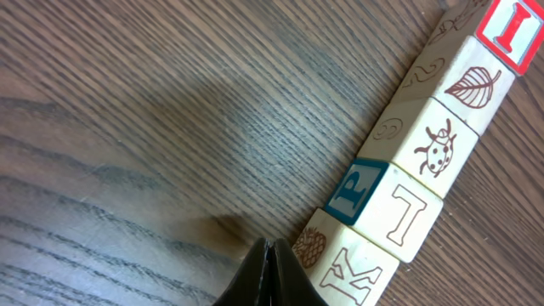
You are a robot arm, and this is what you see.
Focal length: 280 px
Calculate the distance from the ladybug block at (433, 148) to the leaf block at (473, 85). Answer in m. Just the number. 0.031
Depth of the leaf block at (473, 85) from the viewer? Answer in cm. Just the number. 10.9
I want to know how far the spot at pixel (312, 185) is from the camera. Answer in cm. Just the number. 12.9
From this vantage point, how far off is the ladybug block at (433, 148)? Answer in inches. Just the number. 4.2
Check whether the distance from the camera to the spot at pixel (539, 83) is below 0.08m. nope
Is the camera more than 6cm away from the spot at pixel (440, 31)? yep
